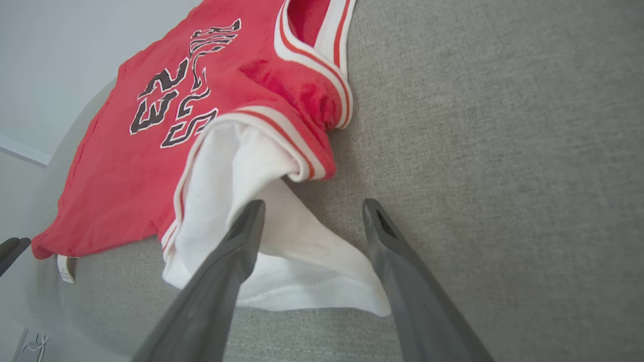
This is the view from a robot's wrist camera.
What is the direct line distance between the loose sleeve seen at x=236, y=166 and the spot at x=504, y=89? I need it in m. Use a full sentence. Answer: The loose sleeve seen at x=236, y=166 and the spot at x=504, y=89 sit about 0.122 metres from each other.
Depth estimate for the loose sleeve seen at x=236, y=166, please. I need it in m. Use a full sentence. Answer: From the viewpoint of this photo, the loose sleeve seen at x=236, y=166 is 0.114 metres away.
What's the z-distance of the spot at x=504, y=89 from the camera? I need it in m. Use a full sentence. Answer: The spot at x=504, y=89 sits 0.103 metres from the camera.
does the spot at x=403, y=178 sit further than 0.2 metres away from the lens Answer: No
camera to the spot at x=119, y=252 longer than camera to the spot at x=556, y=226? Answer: Yes
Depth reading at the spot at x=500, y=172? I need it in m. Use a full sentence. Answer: The spot at x=500, y=172 sits 0.095 metres from the camera.
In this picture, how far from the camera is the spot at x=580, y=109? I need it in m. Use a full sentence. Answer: The spot at x=580, y=109 is at a depth of 0.087 metres.
